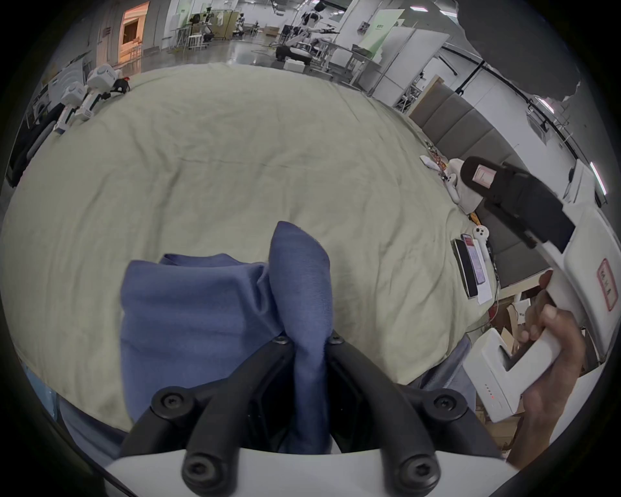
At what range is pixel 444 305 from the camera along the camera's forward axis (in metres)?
0.284

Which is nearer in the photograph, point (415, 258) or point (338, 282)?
point (338, 282)

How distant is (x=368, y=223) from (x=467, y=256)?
36.7cm

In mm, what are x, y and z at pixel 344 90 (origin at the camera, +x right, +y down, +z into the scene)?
(157, -740, 637)

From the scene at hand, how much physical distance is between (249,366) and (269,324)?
9.7 cm

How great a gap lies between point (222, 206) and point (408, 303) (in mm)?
298

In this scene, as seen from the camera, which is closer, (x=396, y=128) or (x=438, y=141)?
(x=396, y=128)

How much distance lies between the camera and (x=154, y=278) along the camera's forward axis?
0.434 feet

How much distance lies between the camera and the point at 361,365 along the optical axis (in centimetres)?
6.7

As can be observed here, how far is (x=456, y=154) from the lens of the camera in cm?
63.0

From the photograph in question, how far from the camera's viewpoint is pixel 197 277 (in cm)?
14.8

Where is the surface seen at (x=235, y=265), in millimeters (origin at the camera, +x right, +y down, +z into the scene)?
(-80, 18, 183)

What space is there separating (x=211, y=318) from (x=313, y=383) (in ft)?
0.394

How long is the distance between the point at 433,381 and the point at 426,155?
0.764m

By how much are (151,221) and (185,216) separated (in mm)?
46

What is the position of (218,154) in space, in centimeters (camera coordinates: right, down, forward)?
(-14.3, -14.7, 23.6)

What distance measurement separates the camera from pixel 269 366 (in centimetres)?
6.6

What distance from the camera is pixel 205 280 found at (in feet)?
0.493

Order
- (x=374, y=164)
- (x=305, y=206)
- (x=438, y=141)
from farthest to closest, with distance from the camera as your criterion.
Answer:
(x=438, y=141), (x=374, y=164), (x=305, y=206)

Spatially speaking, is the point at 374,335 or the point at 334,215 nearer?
the point at 374,335

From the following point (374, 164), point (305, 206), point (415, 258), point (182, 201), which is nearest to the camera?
point (182, 201)

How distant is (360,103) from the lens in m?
0.606

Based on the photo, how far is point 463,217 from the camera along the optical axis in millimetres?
500
